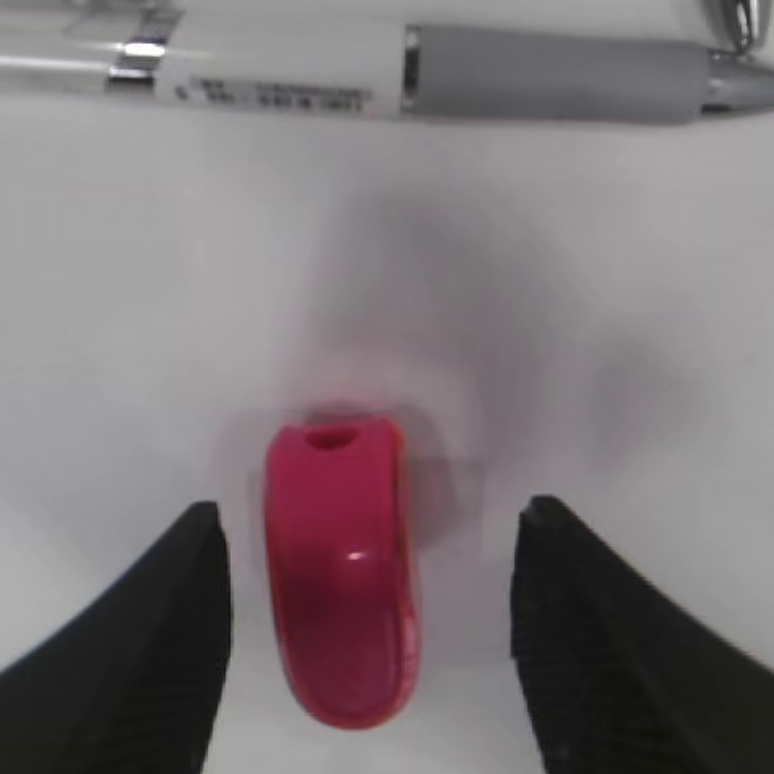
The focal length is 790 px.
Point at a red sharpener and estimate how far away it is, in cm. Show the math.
Pixel: (341, 557)
Edge pixels: (327, 426), (358, 728)
Span in pixels = √((358 − 327)² + (728 − 426)²) = 304 px
Actual span ≈ 4.2 cm
Distance from the camera = focal length × actual span / span in pixels = 790 × 4.2 / 304 = 10.9 cm
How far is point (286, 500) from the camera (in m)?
0.108
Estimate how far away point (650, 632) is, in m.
0.081
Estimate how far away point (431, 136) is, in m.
0.118
